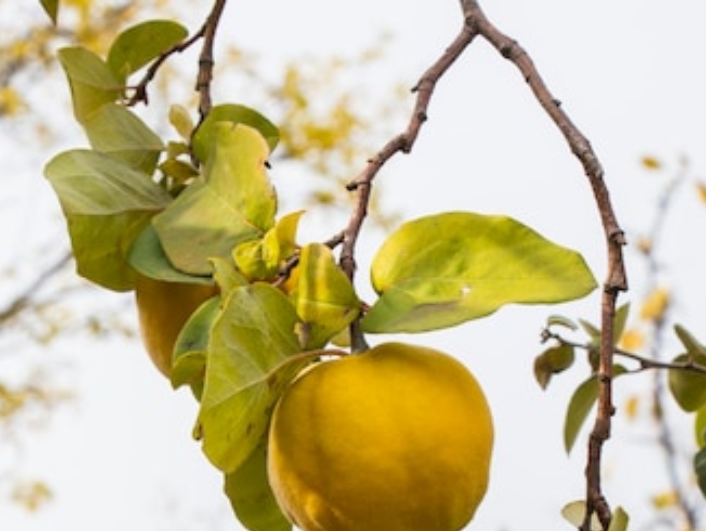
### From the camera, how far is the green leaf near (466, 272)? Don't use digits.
sixty-eight centimetres

